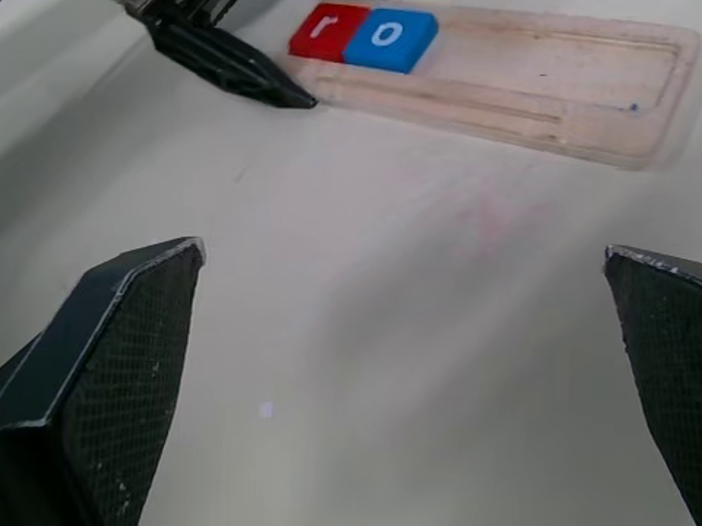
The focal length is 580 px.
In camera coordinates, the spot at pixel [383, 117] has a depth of 21.7 cm.
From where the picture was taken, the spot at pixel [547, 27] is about 20.9 cm away.
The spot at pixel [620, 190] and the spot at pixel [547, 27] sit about 7.9 cm from each other.
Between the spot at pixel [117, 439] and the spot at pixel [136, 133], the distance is 23.3 cm.
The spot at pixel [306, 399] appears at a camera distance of 17.5 cm.
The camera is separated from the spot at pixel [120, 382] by 6.9 cm.
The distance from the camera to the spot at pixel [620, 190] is 16.6 cm.
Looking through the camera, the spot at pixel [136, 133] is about 27.3 cm away.
